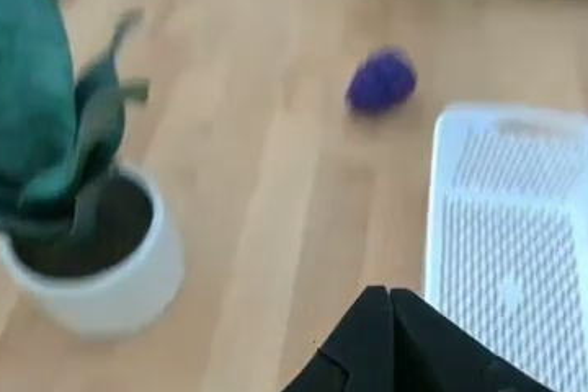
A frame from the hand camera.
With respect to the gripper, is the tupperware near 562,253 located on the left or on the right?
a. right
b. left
a. right
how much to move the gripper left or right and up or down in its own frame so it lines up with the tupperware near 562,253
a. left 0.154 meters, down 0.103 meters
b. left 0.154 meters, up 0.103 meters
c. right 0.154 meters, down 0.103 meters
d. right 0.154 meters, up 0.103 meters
c. right 0.154 meters, down 0.103 meters
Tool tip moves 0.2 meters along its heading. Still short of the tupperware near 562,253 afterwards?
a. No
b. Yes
b. Yes
